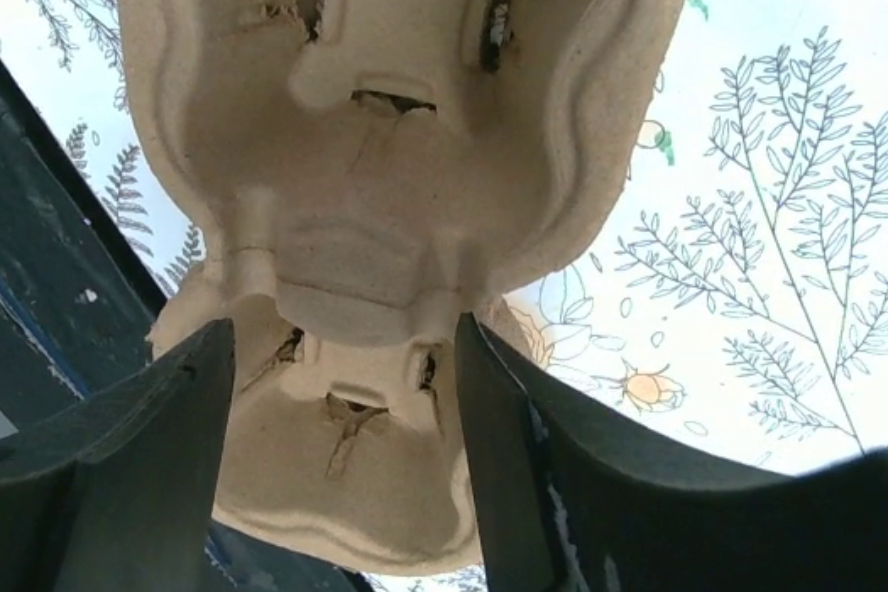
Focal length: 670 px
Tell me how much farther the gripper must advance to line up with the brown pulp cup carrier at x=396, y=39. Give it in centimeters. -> 6.3
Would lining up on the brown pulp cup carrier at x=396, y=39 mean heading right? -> Yes.
